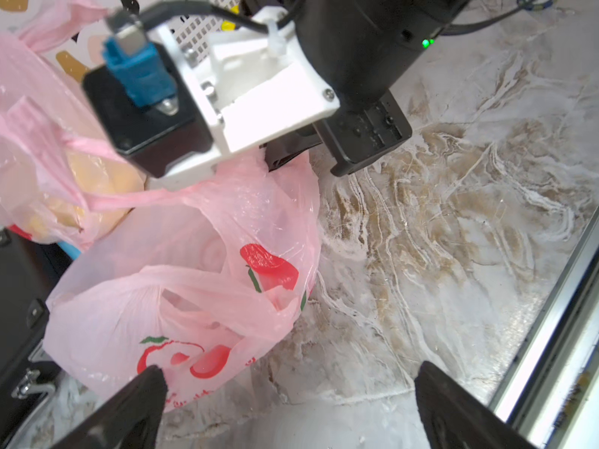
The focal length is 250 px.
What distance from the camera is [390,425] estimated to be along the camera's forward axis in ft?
0.71

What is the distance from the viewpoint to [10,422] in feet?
0.90

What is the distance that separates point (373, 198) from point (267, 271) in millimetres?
168

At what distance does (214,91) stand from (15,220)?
35.0cm

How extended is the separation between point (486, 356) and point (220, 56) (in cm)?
28.1

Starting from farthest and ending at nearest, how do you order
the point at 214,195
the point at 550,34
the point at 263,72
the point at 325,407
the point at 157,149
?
the point at 550,34 > the point at 325,407 > the point at 214,195 > the point at 263,72 > the point at 157,149

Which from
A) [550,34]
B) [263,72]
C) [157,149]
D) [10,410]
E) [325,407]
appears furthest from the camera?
[550,34]

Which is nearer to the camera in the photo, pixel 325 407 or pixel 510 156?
pixel 325 407

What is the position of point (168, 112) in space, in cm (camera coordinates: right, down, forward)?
(-4.6, -3.7, 8.8)

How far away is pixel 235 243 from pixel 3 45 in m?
0.34

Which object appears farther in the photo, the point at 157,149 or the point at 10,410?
the point at 10,410

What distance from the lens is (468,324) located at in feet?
0.76

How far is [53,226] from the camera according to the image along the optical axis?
290 mm

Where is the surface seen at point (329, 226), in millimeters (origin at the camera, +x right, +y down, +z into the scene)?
(34, 3, 294)

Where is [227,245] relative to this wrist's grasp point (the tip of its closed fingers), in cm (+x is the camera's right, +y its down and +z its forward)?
(-4.8, -4.0, 8.4)

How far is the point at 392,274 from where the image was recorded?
260 mm

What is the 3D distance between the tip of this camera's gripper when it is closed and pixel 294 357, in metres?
0.17

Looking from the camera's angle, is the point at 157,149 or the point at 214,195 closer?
the point at 157,149

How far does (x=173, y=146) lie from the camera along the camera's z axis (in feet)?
0.30

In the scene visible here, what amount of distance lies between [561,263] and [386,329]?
0.529 ft

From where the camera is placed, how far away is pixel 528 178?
0.26 meters

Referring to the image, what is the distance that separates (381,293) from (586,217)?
0.633 feet

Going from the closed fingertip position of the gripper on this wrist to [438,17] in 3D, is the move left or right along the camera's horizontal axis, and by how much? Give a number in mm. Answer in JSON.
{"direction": "right", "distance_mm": 54}

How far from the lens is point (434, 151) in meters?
0.30

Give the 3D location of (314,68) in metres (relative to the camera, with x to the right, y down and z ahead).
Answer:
(0.007, -0.068, 0.121)

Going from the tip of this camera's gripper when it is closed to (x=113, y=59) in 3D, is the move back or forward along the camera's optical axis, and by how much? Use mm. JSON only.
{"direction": "back", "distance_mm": 21}

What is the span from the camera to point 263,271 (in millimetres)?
178
